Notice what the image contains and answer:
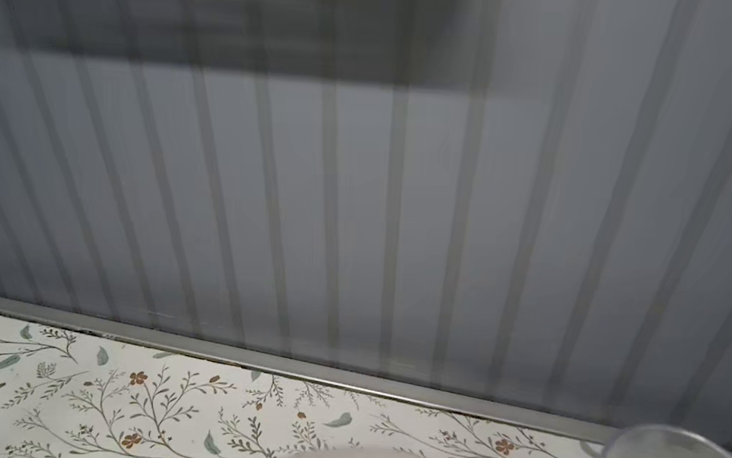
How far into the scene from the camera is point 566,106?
35.6 cm

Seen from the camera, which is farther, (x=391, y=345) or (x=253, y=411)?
(x=391, y=345)

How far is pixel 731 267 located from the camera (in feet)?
1.233

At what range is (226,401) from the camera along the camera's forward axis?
462mm

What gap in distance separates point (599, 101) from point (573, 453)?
0.280 meters

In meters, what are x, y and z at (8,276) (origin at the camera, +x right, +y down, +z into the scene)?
(-0.454, 0.059, 0.605)

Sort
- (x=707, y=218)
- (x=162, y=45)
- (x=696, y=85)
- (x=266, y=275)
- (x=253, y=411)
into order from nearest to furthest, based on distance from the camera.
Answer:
1. (x=696, y=85)
2. (x=707, y=218)
3. (x=162, y=45)
4. (x=253, y=411)
5. (x=266, y=275)

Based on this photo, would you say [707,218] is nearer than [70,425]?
Yes

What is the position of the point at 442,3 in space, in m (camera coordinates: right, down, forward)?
(0.050, -0.138, 0.348)

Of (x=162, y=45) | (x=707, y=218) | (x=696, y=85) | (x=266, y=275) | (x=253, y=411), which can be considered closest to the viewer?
(x=696, y=85)

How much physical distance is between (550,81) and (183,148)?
0.310 m

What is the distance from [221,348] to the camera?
52.9 cm

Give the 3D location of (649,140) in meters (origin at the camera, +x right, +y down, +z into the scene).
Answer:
(0.195, -0.055, 0.352)

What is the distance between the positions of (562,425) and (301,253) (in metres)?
0.294

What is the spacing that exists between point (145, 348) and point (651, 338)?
50.3 cm

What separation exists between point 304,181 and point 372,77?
0.342 feet

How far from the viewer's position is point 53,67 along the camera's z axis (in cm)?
44.8

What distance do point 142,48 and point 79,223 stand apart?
0.216 metres

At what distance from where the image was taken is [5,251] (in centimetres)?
58.4

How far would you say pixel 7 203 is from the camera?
1.782ft

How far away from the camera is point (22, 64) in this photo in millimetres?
453

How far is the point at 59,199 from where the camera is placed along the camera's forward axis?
522mm
